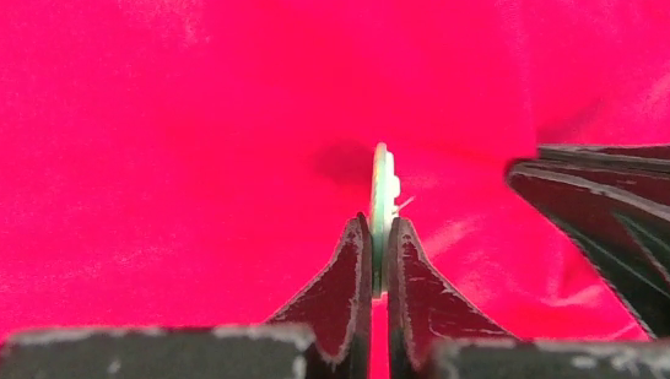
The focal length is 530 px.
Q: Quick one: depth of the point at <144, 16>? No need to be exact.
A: 15 centimetres from the camera.
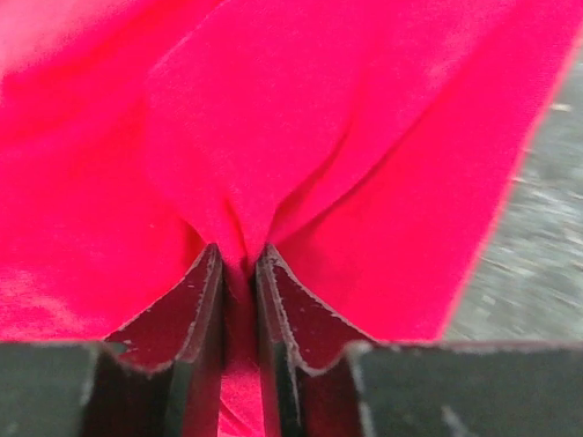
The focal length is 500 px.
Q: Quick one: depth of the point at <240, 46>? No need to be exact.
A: 14 centimetres from the camera.
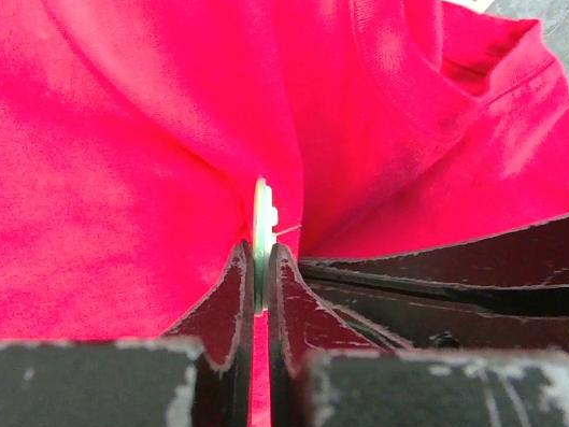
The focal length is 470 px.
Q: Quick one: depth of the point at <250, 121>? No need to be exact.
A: 17 centimetres from the camera.
